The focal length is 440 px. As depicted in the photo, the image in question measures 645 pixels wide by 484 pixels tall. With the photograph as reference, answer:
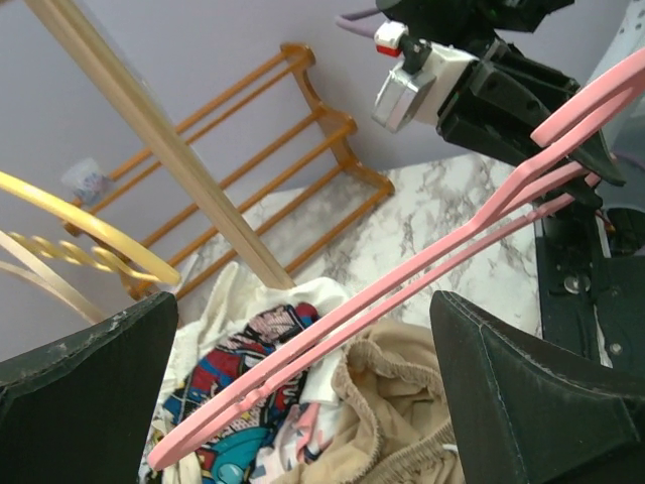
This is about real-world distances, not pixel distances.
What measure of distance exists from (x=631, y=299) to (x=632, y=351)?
0.070 meters

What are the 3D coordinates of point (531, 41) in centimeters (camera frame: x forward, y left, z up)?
(72.5, -35.0, 33.5)

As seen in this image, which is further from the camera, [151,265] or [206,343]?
[206,343]

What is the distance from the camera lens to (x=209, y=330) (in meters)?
0.619

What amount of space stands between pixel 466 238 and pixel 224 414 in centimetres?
15.7

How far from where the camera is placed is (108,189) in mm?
717

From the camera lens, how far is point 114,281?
84.4cm

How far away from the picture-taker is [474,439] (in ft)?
0.352

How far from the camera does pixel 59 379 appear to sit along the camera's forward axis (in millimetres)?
82

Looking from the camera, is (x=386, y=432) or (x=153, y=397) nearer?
(x=153, y=397)

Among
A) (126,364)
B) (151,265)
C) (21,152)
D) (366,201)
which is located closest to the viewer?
(126,364)

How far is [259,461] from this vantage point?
1.656 ft

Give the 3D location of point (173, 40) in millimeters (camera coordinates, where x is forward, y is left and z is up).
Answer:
(873, 297, 402)

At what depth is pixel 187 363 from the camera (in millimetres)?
592

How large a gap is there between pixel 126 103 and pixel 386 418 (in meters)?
0.427

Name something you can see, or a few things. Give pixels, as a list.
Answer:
- hanger (601,96)

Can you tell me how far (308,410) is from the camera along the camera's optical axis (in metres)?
0.528

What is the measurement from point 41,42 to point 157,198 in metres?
0.307
